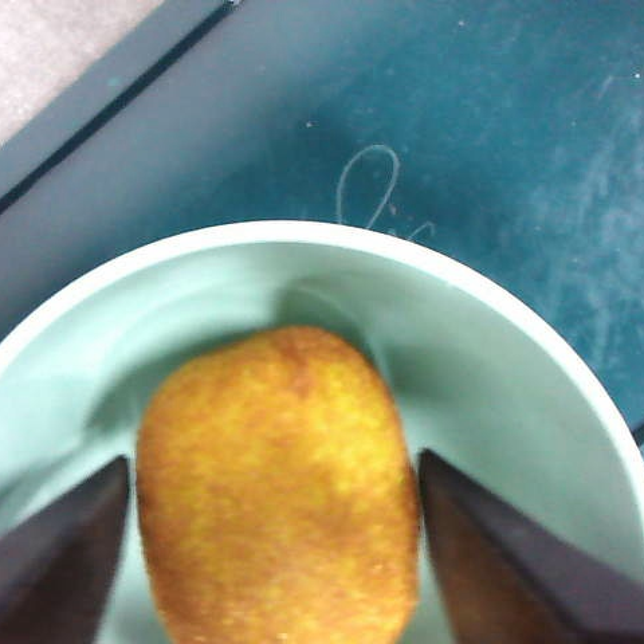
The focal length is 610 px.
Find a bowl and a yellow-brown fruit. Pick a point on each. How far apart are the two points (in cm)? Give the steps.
Bowl: at (507, 364), depth ≈ 10.8 cm
Yellow-brown fruit: at (279, 490), depth ≈ 10.4 cm
Offset in the image plane ≈ 4.6 cm
Depth offset = 10.8 − 10.4 = 0.4 cm
Total distance = √(offset in the image plane² + depth offset²) = √(4.6² + 0.4²) = 4.6 cm
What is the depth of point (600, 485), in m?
0.101
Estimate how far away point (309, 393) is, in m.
0.108
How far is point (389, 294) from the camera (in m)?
0.118
